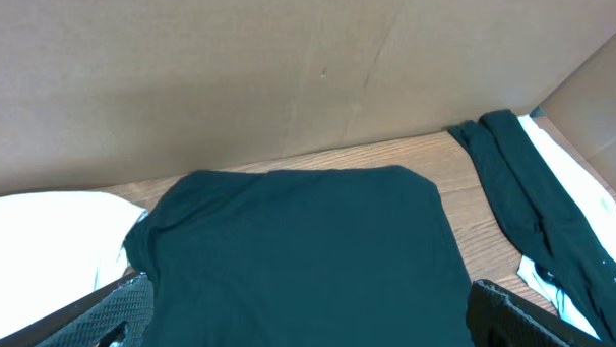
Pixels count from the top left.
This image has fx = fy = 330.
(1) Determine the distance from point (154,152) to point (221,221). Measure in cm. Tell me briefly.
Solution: Straight-line distance, point (154,152) to point (221,221): 17.2 cm.
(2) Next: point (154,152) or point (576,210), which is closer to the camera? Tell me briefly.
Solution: Point (154,152) and point (576,210) differ in depth, and the closer of them is point (154,152).
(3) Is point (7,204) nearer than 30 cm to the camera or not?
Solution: no
